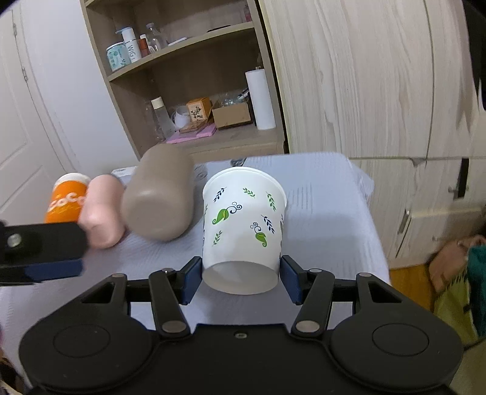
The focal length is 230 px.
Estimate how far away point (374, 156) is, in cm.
48.7
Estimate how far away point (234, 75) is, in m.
0.721
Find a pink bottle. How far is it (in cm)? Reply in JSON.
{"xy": [100, 217], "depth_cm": 22.0}
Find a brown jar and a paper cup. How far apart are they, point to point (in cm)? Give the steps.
Brown jar: at (157, 202), depth ~ 19.7 cm
Paper cup: at (245, 202), depth ~ 14.4 cm
Difference in the image plane ~ 7.8 cm
Depth difference = 19.7 - 14.4 = 5.3 cm
Distance = sqrt(difference in the image plane**2 + depth difference**2) = sqrt(7.8**2 + 5.3**2) = 9.4 cm
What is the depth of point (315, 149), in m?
0.516
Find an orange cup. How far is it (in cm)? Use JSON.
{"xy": [70, 188], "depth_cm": 27.0}
